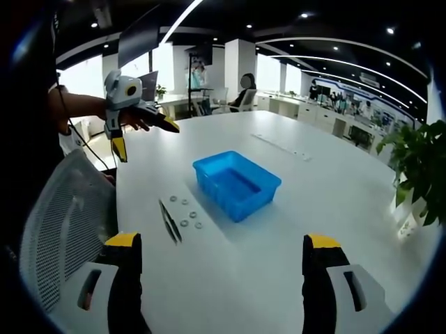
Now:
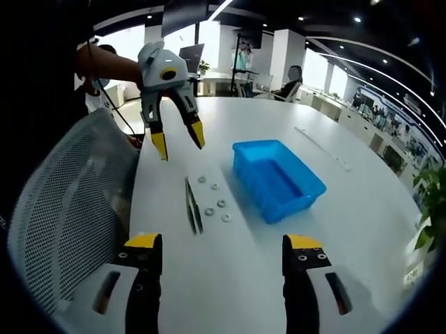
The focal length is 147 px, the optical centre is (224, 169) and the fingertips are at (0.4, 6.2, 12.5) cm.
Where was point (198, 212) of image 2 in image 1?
[175, 225]
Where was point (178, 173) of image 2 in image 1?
[151, 197]
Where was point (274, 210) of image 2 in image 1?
[237, 210]
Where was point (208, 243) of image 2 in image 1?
[187, 249]
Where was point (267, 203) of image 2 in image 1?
[230, 206]
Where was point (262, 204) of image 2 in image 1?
[226, 207]
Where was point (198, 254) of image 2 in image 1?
[181, 259]
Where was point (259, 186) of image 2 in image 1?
[221, 193]
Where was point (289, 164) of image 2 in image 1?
[246, 169]
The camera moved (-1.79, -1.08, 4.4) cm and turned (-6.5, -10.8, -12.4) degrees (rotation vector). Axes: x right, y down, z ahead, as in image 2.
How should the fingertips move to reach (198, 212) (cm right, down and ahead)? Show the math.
Match in image 1: (175, 225)
Lens distortion: too large to triangulate
Estimated depth ~ 22.4 cm
Right of the camera ~ -4.1 cm
Down from the camera ~ 6.8 cm
From the fingertips = (right, down, depth) - fingertips = (-4.1, 6.8, 22.4) - (0.4, 6.2, 12.5) = (-4.5, 0.6, 9.9) cm
Is that point where the fingertips would close? no
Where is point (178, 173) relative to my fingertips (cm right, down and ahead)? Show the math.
Match in image 1: (151, 197)
Lens distortion: small
Corrected for the turn = (151, 197) rotated by (6.5, 10.8, 12.4) degrees = (181, 167)
Disparity in y = 167 - 173 = -6 px, too small to triangulate
Estimated depth ~ 28.8 cm
Right of the camera ~ -9.5 cm
Down from the camera ~ 0.8 cm
From the fingertips = (right, down, depth) - fingertips = (-9.5, 0.8, 28.8) - (0.4, 6.2, 12.5) = (-9.9, -5.4, 16.3) cm
Is that point where the fingertips would close? no
